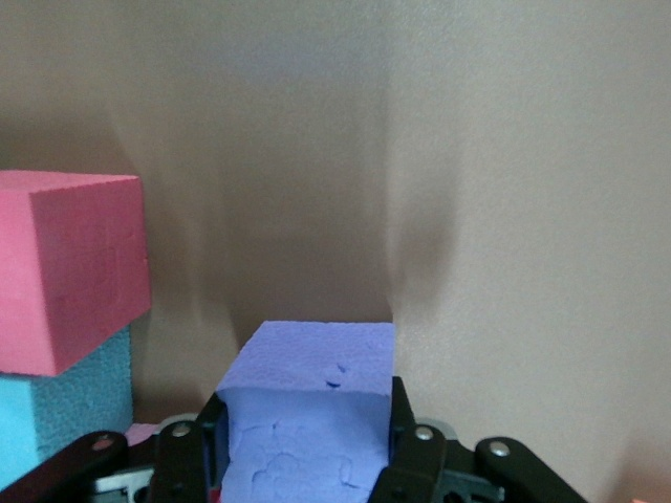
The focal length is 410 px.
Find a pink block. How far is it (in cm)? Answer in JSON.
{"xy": [73, 243], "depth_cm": 13.3}
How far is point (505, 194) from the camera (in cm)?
16.4
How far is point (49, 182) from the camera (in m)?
0.137
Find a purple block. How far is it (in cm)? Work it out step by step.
Pixel: (306, 390)
Endpoints: (230, 412), (390, 412)
Size in the image = 390 - 230 = 160 px
Actual size: about 5.1 cm
Depth = focal length * actual size / size in the image = 410 * 5.1 / 160 = 13.1 cm
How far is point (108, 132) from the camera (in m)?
0.167
